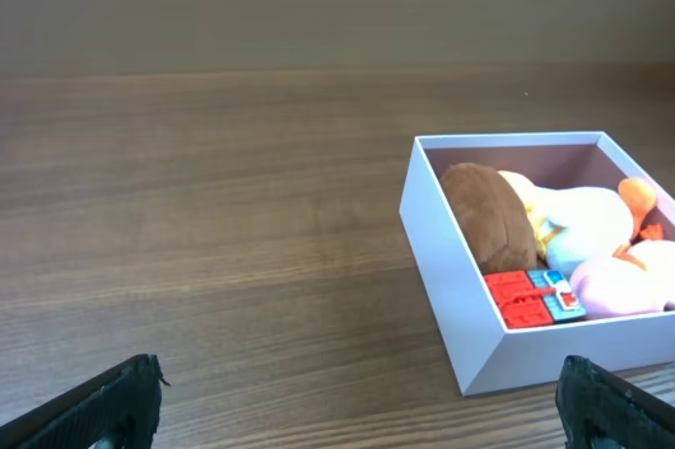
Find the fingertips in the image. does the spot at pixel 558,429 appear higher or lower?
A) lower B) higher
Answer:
A
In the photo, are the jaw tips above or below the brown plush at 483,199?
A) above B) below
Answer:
B
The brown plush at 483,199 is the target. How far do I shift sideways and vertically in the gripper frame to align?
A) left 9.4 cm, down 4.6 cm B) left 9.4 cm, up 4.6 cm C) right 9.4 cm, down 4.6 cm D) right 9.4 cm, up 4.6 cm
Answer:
C
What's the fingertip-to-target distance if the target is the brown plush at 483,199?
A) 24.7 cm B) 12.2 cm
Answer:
A
